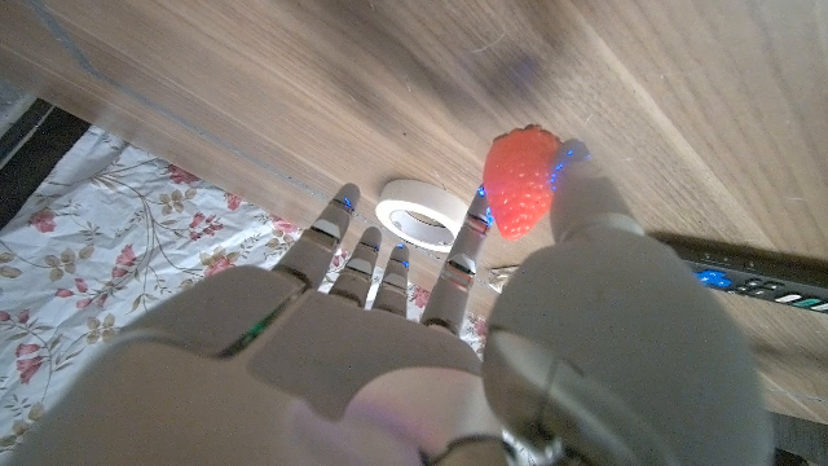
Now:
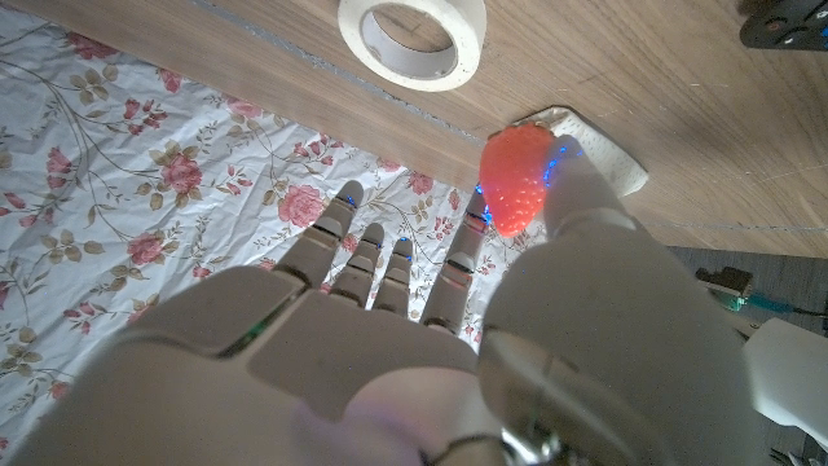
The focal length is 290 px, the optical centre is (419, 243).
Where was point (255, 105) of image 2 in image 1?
[294, 224]
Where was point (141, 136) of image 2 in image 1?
[198, 241]
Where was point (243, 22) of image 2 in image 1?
[306, 188]
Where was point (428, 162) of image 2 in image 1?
[429, 282]
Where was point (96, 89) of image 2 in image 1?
[176, 204]
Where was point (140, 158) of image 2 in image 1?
[191, 259]
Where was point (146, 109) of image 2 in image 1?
[208, 221]
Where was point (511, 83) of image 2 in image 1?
[495, 251]
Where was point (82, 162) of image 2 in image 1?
[145, 258]
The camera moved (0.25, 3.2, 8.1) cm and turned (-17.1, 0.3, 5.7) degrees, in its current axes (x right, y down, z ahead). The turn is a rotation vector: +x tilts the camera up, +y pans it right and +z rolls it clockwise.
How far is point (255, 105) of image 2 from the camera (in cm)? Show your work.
Same point in image 1: (294, 224)
Lens distortion: small, but non-square pixels can throw off triangulation
Depth by eye ≈ 51.4 cm
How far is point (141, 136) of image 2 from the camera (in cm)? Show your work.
Same point in image 1: (198, 241)
Lens distortion: small, but non-square pixels can throw off triangulation
Depth by eye ≈ 46.5 cm
